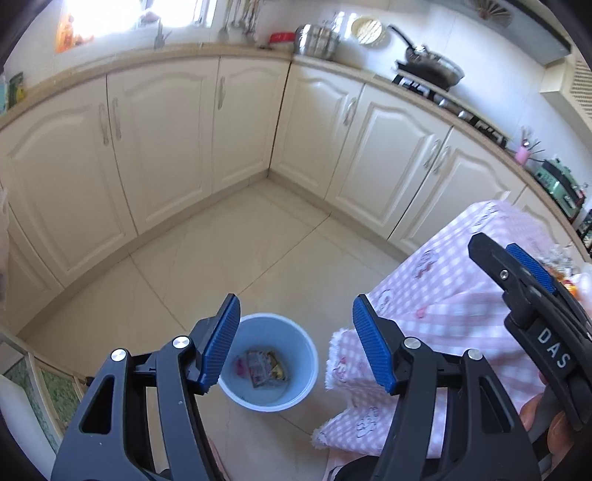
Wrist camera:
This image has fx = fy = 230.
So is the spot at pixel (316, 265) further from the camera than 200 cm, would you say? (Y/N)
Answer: N.
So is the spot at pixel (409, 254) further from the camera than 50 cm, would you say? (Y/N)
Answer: Y.
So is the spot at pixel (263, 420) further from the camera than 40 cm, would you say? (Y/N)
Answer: Y.
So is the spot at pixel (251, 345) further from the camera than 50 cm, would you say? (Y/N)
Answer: Y.
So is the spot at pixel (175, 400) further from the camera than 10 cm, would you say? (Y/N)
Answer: N.
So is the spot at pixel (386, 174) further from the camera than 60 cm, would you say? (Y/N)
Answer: Y.
